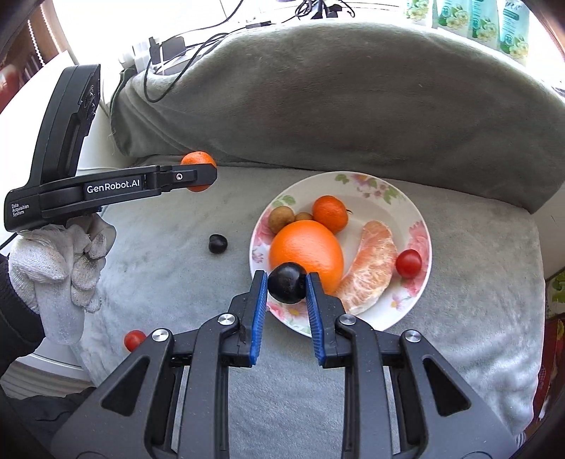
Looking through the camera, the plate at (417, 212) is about 19.4 cm away.
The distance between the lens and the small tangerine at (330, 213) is 20.8 cm.
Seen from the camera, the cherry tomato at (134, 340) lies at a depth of 18.9 cm.
